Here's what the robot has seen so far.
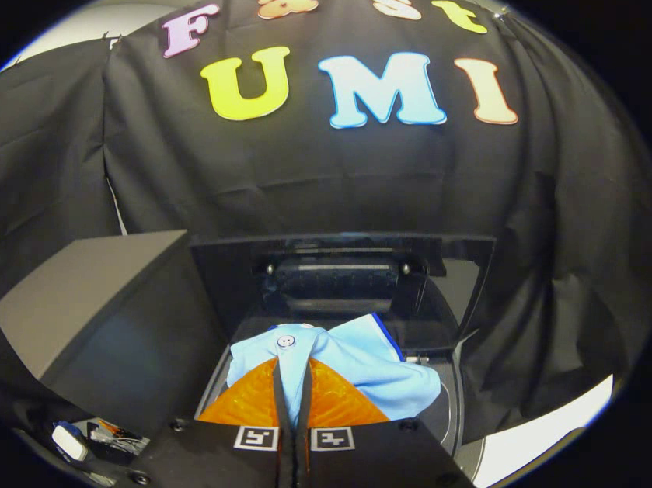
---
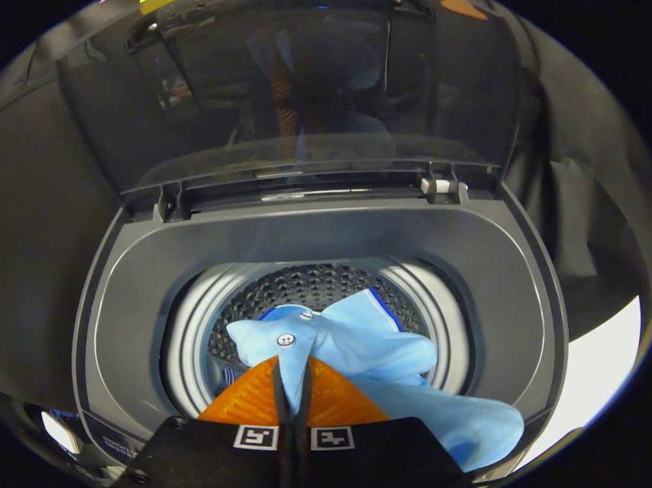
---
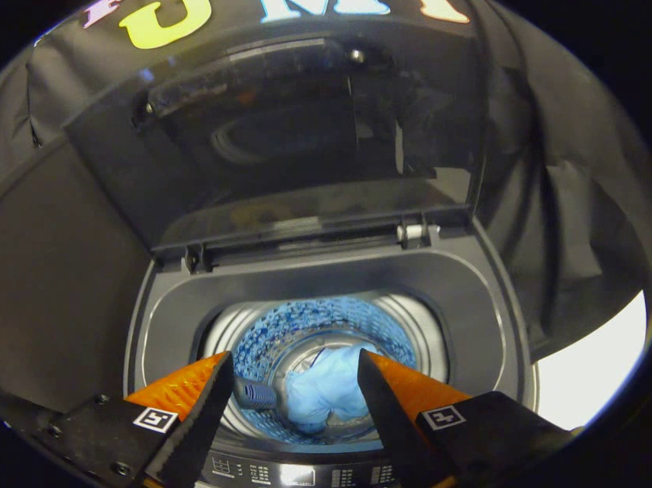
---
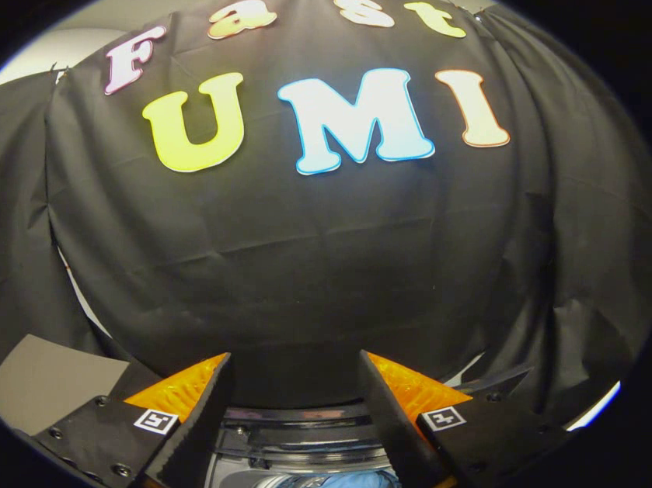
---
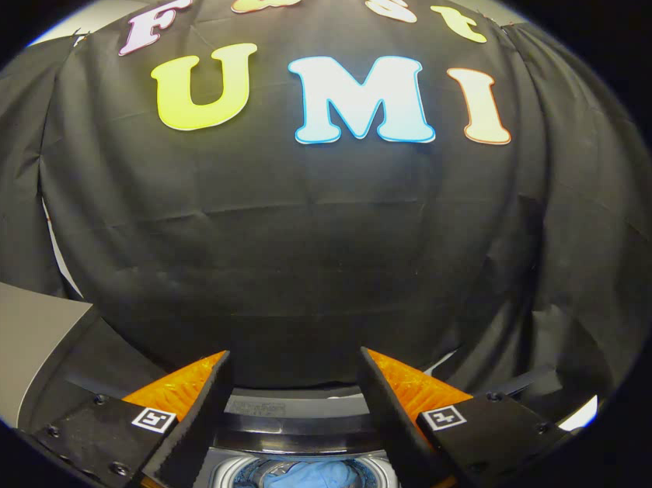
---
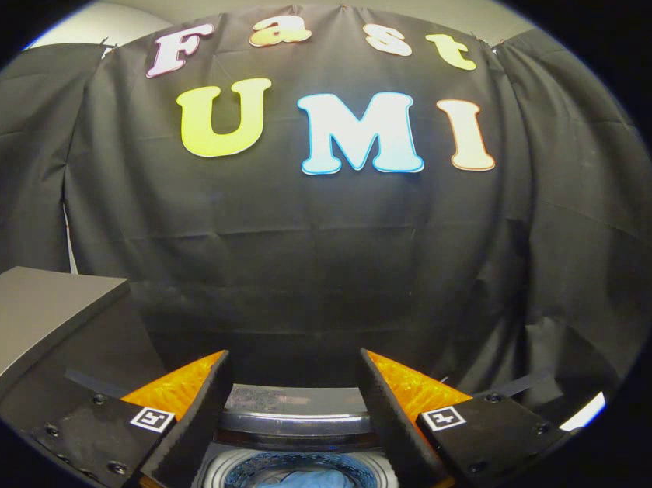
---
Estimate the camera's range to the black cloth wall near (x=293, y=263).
74.4 centimetres
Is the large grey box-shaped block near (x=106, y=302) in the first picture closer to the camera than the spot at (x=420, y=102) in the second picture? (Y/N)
N
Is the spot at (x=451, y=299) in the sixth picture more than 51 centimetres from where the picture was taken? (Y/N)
Y
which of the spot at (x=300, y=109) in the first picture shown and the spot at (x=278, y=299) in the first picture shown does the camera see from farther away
the spot at (x=300, y=109) in the first picture shown
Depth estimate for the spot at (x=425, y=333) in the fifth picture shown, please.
83.2 centimetres
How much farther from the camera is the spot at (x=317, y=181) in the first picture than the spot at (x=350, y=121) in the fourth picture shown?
23.1 centimetres
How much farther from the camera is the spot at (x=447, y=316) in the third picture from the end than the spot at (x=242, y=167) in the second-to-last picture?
13.8 centimetres
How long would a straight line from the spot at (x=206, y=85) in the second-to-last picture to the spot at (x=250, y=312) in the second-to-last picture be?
80.1 centimetres
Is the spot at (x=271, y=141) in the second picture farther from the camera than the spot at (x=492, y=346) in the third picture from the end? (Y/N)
N
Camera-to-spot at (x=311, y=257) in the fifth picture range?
69.8 centimetres
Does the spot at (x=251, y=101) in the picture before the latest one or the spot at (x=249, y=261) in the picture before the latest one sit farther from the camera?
the spot at (x=249, y=261) in the picture before the latest one
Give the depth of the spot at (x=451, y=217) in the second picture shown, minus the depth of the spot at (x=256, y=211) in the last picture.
-52.0 centimetres
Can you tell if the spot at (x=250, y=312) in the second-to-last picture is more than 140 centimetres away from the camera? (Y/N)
N
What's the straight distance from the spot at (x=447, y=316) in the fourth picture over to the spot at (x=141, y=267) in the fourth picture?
99.7 centimetres
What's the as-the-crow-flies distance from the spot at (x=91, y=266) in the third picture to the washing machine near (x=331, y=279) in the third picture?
26.0 centimetres
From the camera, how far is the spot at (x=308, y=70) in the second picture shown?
13.3 centimetres
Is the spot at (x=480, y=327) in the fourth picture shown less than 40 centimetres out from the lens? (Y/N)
N
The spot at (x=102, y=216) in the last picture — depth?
61.0 centimetres
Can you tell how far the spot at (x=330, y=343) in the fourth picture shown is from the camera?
76.6 centimetres
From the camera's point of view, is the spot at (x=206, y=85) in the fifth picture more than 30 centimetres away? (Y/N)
Y
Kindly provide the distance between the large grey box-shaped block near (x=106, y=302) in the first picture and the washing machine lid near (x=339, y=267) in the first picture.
25.4 centimetres
